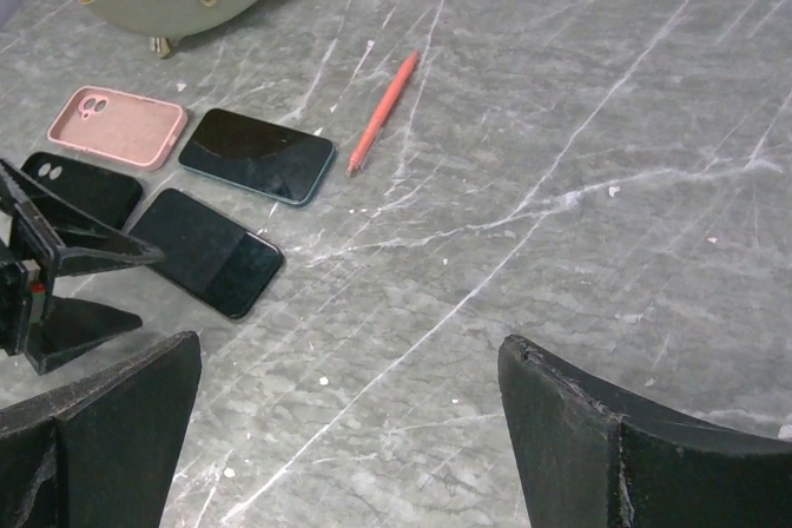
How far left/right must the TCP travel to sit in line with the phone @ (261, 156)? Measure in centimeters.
Estimate: 9.5 centimeters to the left.

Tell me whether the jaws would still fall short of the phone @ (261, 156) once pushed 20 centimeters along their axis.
yes

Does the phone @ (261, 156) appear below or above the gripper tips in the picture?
The phone @ (261, 156) appears above the gripper tips in the picture.

